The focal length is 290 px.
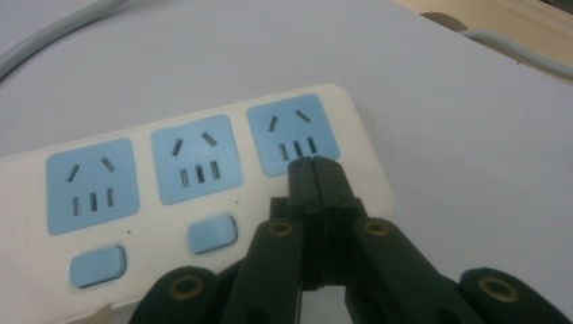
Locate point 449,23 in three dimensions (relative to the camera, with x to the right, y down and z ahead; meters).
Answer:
(0.127, -0.108, 0.227)

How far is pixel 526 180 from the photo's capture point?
160 mm

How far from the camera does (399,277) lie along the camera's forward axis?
5.6cm

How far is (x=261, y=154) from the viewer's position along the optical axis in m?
0.12

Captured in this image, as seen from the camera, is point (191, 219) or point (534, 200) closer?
point (191, 219)

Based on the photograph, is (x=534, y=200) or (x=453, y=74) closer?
(x=534, y=200)

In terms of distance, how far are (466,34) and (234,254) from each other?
22.3 cm

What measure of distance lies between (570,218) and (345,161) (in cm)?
13.0

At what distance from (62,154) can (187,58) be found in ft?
0.29

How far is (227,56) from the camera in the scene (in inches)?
7.09

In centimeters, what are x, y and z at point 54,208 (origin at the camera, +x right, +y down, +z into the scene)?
(-9.0, 1.8, 11.3)

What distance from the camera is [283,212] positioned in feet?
0.28

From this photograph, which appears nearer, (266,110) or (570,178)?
(266,110)

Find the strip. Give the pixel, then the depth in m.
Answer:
(203, 168), 0.122 m

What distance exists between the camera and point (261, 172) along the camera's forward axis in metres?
0.12

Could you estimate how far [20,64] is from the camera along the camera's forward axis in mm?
171

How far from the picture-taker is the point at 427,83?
0.18 metres

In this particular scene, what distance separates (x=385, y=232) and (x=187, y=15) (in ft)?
0.61
